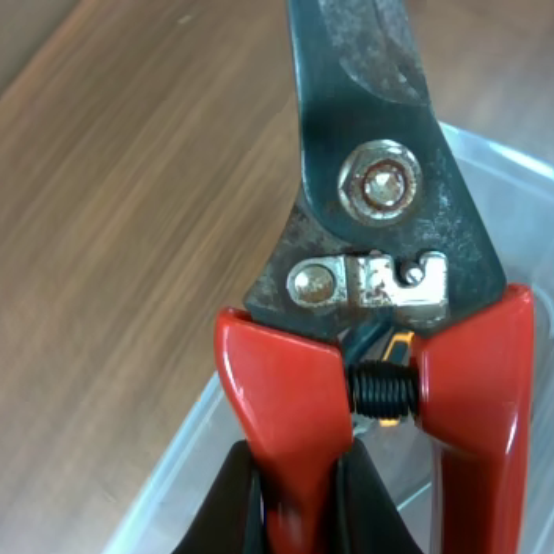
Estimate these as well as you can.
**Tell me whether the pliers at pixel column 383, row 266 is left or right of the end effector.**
Confirmed: right.

